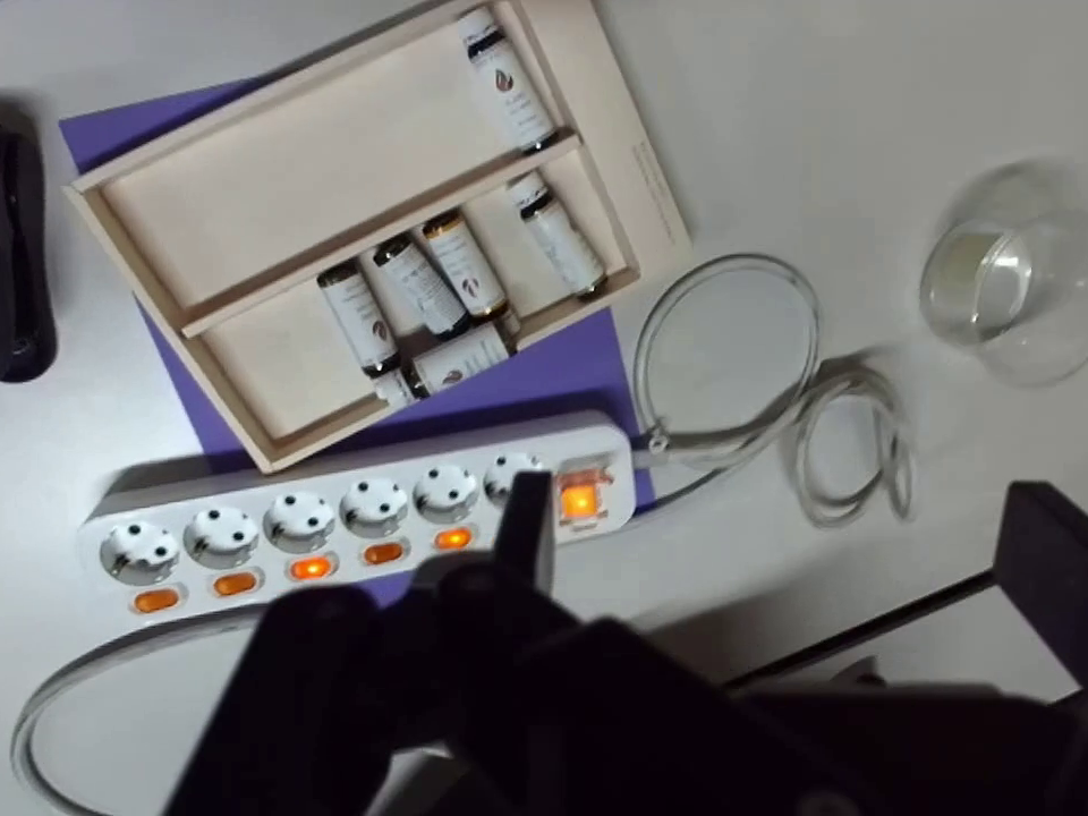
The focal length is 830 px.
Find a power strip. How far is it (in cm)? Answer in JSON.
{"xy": [200, 545], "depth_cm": 47.7}
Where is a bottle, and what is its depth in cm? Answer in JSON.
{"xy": [558, 236], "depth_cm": 48.4}
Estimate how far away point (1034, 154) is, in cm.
58.5
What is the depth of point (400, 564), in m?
0.504
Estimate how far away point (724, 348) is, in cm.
56.3
